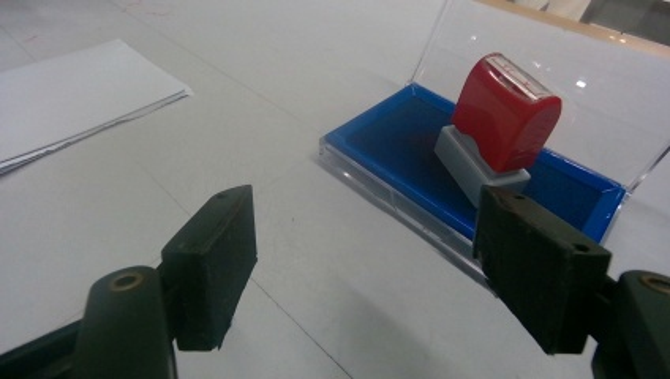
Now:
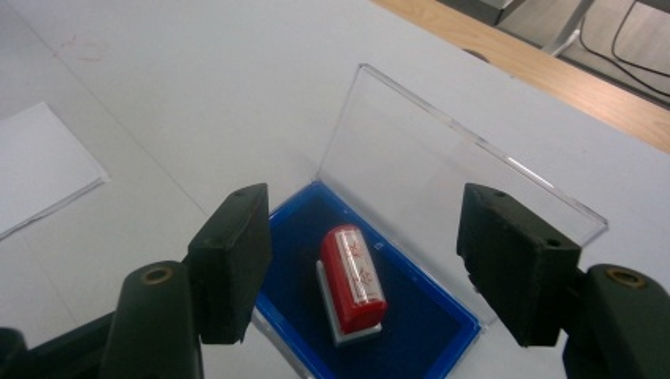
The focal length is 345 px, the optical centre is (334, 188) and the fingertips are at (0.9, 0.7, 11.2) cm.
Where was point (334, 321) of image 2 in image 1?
[479, 168]
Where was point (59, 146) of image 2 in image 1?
[137, 68]
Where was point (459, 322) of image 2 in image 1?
[599, 190]
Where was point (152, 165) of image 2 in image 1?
[234, 84]
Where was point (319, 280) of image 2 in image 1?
[448, 145]
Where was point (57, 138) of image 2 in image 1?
[135, 63]
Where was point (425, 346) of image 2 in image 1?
[572, 208]
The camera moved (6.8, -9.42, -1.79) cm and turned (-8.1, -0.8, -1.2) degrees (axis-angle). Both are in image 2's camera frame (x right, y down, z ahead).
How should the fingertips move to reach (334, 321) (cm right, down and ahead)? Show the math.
Match in image 1: (479, 168)
Lens distortion: small
Without the rotation = (479, 168) rotated by (8.1, 0.8, 1.2) degrees = (488, 121)
Disparity in y = 121 - 321 = -200 px
Pixels from centre = 121 - 188 = -67 px
Depth = (focal length * move down - pixels from centre * move ahead) / disparity = (345 * (-9.42) - (-67) * (-1.79)) / (-200) = (-3249.9 - 119.93) / (-200) = -3369.83 / (-200) = 16.8 cm
Right of the camera = (x - centre x) * depth / focal length = (334 - 334) * 16.8 / 345 = 0.0 cm
Down from the camera = (y - centre y) * depth / focal length = (321 - 188) * 16.8 / 345 = 6.5 cm
Offset = (right, down, depth) - fingertips = (0.0, 6.5, 16.8) - (0.9, 0.7, 11.2) = (-0.9, 5.8, 5.6) cm
Would closing now pinch that exact spot? no
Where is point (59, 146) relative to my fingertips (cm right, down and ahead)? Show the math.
Match in image 1: (137, 68)
Lens distortion: small
Without the rotation = (137, 68) rotated by (8.1, 0.8, 1.2) degrees = (134, 7)
Disparity in y = 7 - 146 = -139 px
Pixels from centre = 7 - 188 = -181 px
Depth = (focal length * move down - pixels from centre * move ahead) / disparity = (345 * (-9.42) - (-181) * (-1.79)) / (-139) = (-3249.9 - 323.99) / (-139) = -3573.89 / (-139) = 25.7 cm
Right of the camera ≈ -20.8 cm
Down from the camera ≈ -3.2 cm
Offset = (right, down, depth) - fingertips = (-20.8, -3.2, 25.7) - (0.9, 0.7, 11.2) = (-21.7, -3.9, 14.5) cm
Would closing now pinch that exact spot? no
